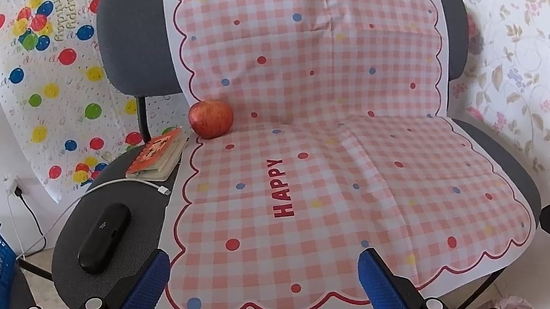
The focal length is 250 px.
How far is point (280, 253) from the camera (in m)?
0.246
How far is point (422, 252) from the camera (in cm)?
23.1
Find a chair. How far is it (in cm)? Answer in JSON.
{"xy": [131, 30], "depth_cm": 34.4}
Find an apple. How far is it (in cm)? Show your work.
Pixel: (210, 119)
Opposite edges: (189, 123), (233, 114)
Size in the image = √((233 - 189)² + (123 - 114)²) = 45 px
Physical size ≈ 7.9 cm
Depth = focal length × physical size / size in the image = 250 × 7.9 / 45 = 43.9 cm
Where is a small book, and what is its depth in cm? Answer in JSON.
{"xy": [158, 154], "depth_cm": 36.3}
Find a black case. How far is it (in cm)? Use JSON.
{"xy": [104, 237], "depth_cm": 24.6}
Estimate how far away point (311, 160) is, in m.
0.347
